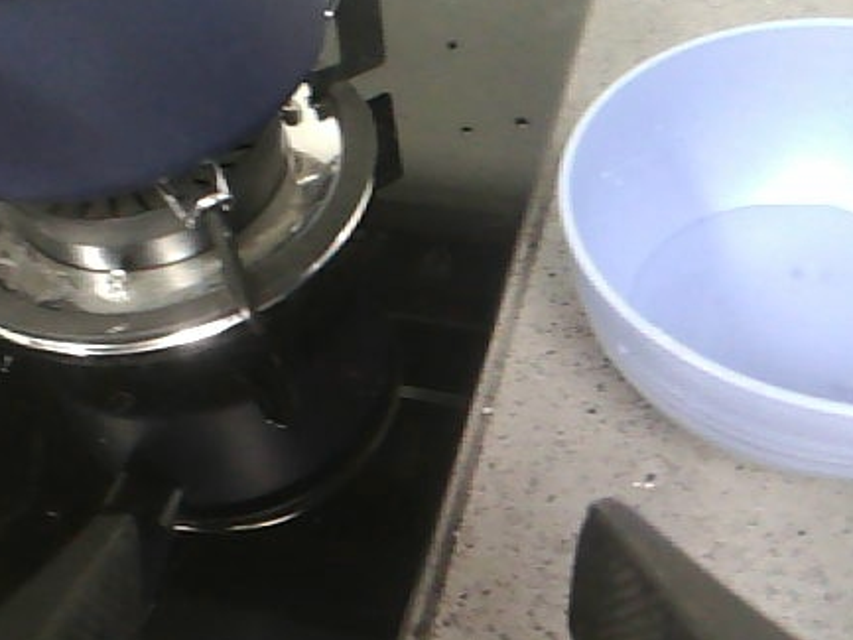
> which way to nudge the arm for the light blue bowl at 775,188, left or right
right
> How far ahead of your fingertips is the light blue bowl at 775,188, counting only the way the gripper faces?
about 222 millimetres
